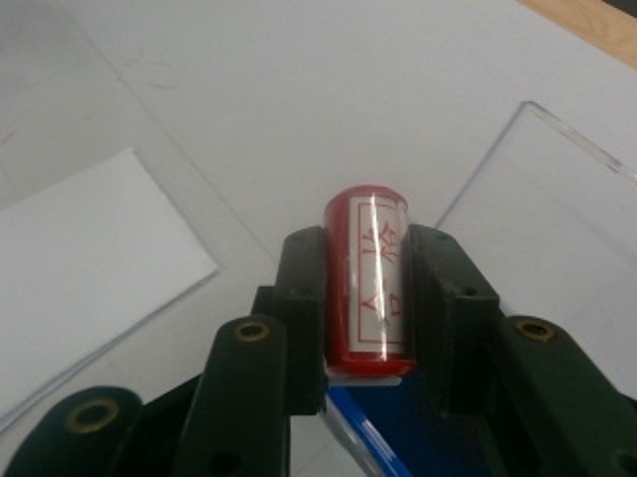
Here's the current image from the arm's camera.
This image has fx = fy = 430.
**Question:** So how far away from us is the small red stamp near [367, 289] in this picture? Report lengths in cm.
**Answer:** I'd say 8.7 cm.

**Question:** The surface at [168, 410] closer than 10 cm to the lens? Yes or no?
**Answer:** yes

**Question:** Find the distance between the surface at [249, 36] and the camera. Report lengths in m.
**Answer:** 0.329 m, roughly.

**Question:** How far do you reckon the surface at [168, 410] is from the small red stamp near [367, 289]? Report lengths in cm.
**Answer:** Somewhere around 4.2 cm.

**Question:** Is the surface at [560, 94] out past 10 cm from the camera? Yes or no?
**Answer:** yes

